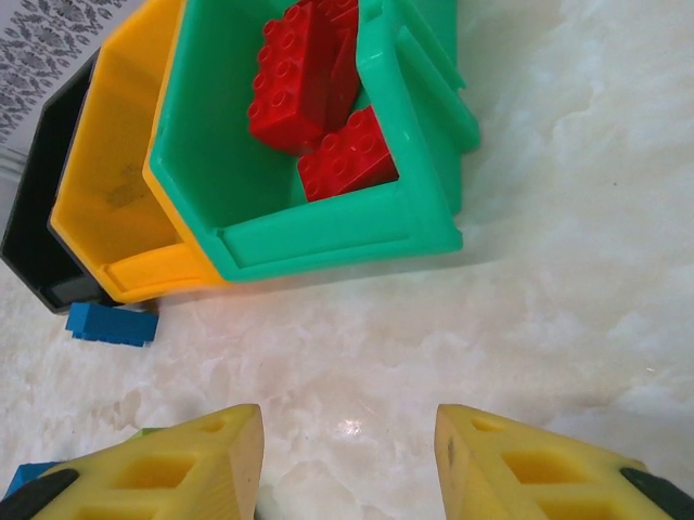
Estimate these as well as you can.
**how far is it the point at [629, 309] to the point at [686, 196]
Answer in mm.**
Going straight from the point at [629, 309] to the point at [686, 196] covers 38 mm.

**Say the depth of the point at [629, 309]. Answer in mm.**
From the viewpoint of this photo, the point at [629, 309] is 130 mm away.

**Hey, which is nearer the camera, the point at [334, 397] or the point at [82, 194]?**
Comparing how far the point at [334, 397] and the point at [82, 194] are from the camera, the nearer is the point at [334, 397].

**How far away from the viewer does the point at [389, 502] sit? Answer in mm.**
Seen from the camera, the point at [389, 502] lies at a depth of 162 mm.

**Let me know the depth of the point at [541, 243]. Answer in mm.**
The point at [541, 243] lies at roughly 153 mm from the camera.

